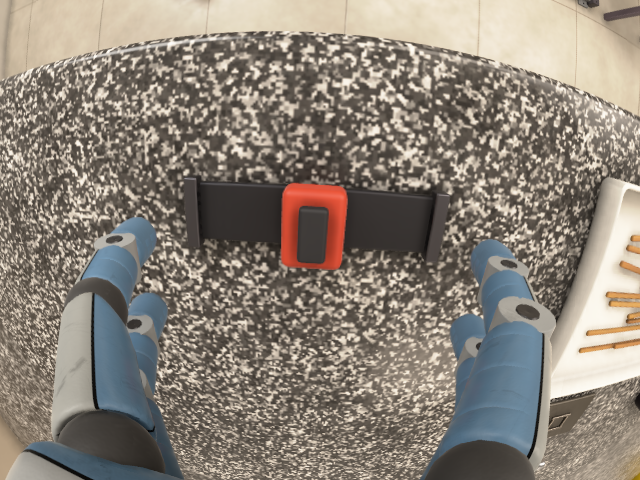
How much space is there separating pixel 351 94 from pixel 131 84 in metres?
0.187

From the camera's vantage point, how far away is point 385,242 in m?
0.266

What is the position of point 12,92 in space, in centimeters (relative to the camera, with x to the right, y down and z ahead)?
(-33.7, -16.2, 22.0)

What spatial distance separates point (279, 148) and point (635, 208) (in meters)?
0.396

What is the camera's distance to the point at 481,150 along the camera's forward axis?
0.245m

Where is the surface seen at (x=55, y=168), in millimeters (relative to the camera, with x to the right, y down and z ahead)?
(-270, -73, 253)

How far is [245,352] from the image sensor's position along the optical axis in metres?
0.326

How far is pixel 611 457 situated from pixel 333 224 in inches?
40.98

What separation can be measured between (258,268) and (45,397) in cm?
52.8

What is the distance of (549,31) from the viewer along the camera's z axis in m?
0.914

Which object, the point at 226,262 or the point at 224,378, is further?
the point at 224,378

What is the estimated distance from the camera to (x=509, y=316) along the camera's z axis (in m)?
0.071

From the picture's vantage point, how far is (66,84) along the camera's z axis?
223mm

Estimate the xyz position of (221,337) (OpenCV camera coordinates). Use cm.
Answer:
(-10.2, 10.1, 31.9)

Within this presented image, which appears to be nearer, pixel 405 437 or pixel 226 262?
pixel 226 262

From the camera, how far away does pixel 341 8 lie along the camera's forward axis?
3.104ft

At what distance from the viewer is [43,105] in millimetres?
229

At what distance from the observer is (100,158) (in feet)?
0.824

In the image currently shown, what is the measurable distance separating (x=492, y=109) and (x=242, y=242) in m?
0.243

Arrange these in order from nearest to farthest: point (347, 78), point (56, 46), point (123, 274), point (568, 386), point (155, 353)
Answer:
point (123, 274) < point (155, 353) < point (347, 78) < point (568, 386) < point (56, 46)

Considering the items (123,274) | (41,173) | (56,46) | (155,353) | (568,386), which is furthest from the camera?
(56,46)

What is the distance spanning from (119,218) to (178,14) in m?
1.113
